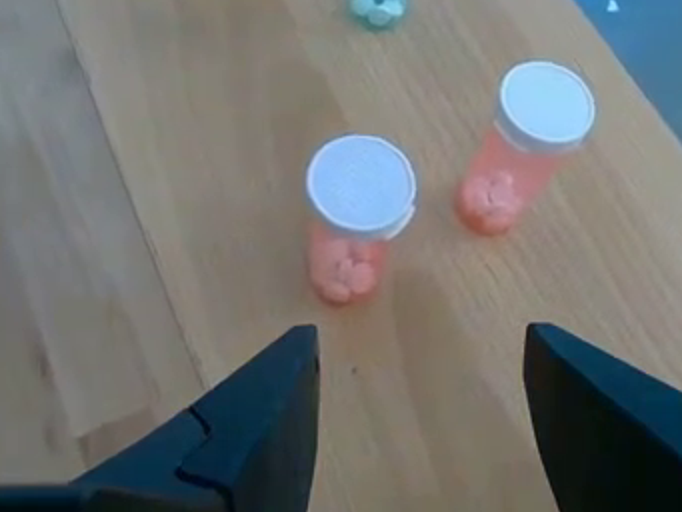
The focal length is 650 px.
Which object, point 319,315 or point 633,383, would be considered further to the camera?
point 319,315

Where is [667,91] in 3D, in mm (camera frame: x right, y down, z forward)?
(784, -396, 1505)

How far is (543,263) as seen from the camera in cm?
22.0

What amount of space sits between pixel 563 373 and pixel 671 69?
171.0 cm

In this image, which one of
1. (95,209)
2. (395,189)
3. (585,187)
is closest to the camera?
(395,189)

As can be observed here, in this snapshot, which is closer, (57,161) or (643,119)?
(643,119)

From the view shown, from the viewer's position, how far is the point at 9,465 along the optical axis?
32.1 centimetres

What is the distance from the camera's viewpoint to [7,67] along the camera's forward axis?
408mm

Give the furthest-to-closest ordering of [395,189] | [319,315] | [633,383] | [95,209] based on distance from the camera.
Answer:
1. [95,209]
2. [319,315]
3. [395,189]
4. [633,383]

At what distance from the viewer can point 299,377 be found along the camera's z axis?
8.4 centimetres

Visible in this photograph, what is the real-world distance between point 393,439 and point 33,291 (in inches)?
9.60

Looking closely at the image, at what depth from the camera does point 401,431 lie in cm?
19.5

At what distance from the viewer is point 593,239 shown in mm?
225

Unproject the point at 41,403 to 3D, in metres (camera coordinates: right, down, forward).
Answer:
(-0.150, 0.074, 0.333)

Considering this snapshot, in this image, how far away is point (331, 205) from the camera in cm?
15.2

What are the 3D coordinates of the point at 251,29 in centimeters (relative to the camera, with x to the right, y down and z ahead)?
(-3.4, -8.7, 24.8)

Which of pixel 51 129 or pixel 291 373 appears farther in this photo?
pixel 51 129

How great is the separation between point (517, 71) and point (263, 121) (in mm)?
97

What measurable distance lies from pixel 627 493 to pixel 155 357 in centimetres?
30.3

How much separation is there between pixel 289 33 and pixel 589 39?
0.123 metres

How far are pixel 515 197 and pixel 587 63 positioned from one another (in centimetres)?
9.2

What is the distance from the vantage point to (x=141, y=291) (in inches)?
14.14

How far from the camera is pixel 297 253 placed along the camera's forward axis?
21.5 centimetres
